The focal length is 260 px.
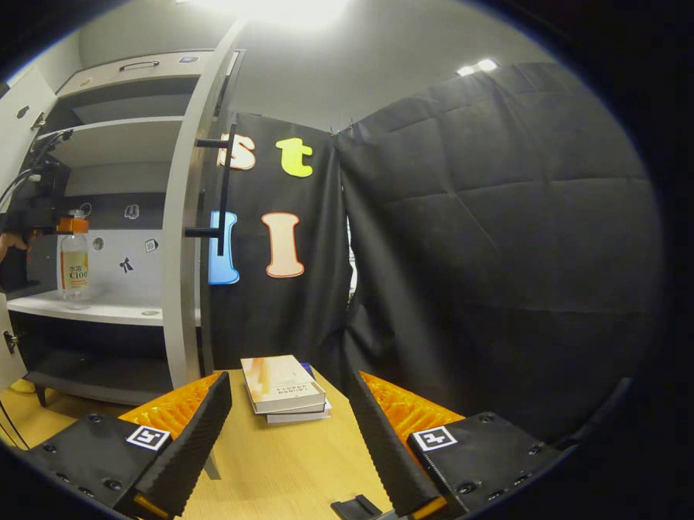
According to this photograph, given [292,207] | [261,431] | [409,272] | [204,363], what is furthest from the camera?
[292,207]

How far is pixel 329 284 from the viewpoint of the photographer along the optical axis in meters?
1.101

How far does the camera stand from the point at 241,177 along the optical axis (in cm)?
90.4

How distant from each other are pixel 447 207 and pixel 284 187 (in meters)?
0.686

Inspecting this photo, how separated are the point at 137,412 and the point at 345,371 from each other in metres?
1.143

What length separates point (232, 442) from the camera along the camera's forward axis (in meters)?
0.362

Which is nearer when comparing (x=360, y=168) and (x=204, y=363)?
(x=204, y=363)

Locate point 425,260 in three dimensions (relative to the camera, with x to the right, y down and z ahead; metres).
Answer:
(0.276, 0.001, 0.836)

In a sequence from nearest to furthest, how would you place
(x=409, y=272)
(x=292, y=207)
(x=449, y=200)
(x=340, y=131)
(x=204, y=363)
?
(x=204, y=363), (x=449, y=200), (x=409, y=272), (x=292, y=207), (x=340, y=131)

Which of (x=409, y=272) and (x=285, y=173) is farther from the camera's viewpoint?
(x=285, y=173)

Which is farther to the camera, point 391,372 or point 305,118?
point 305,118

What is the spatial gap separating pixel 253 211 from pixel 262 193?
0.344ft

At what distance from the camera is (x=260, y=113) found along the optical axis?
1.095 metres

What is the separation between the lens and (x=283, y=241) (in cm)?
98.9

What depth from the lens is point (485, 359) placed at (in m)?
0.647

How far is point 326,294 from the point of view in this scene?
42.98 inches

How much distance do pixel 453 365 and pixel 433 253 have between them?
17.31 inches

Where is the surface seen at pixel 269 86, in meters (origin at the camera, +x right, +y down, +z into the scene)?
(-0.380, -1.218, 1.099)

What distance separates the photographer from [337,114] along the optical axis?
1300 millimetres

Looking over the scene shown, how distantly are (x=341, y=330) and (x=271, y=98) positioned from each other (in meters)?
1.511

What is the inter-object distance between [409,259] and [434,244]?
5.16 inches

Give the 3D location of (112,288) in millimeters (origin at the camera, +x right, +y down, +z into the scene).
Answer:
(-637, 86, 449)

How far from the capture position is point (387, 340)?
93.9 centimetres
